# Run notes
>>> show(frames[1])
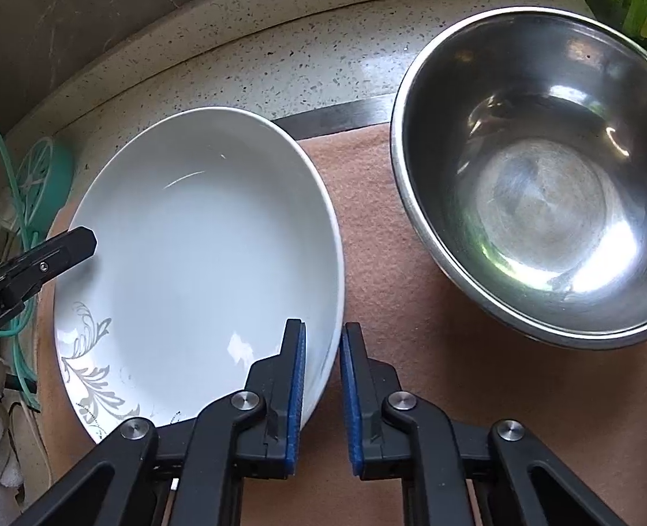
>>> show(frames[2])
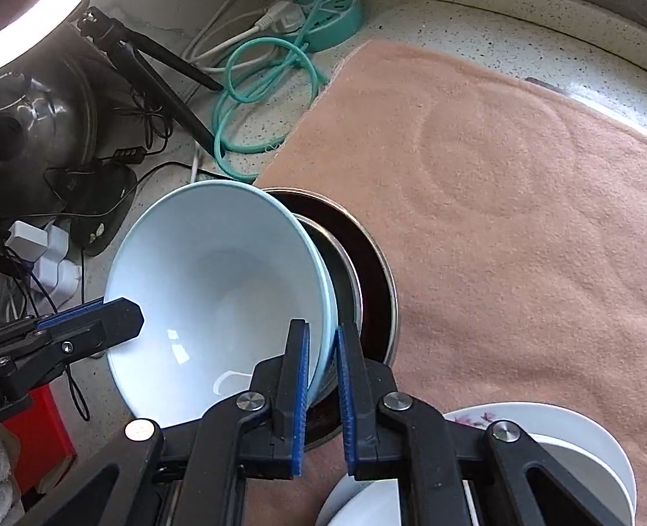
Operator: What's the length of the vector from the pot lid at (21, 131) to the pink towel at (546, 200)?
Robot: 631 mm.
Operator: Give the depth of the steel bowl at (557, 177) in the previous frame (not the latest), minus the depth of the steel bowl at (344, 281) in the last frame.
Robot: -54 mm.
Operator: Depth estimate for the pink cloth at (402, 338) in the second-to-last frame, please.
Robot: 134 mm.
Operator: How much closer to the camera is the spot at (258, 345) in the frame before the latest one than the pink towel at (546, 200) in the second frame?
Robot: 55 mm.
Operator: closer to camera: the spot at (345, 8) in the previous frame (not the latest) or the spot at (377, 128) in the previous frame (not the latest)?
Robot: The spot at (377, 128) in the previous frame (not the latest).
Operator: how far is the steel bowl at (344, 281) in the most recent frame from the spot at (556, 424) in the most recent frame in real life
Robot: 142 mm.
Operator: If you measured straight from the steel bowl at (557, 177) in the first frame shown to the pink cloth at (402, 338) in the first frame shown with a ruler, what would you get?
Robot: 88 mm.
